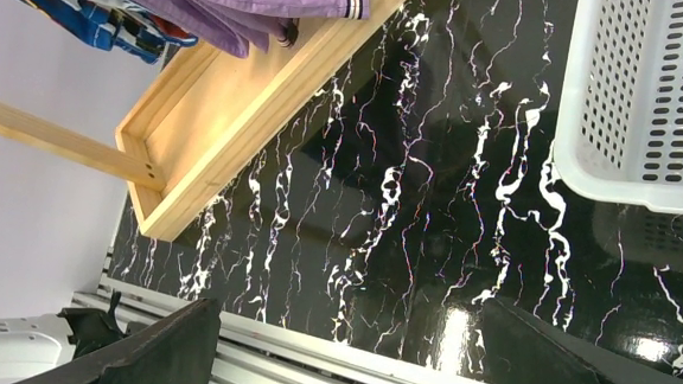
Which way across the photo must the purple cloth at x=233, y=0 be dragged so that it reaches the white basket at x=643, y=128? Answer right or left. right
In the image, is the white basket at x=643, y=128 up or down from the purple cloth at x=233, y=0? down
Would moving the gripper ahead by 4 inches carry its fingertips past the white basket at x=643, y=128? no
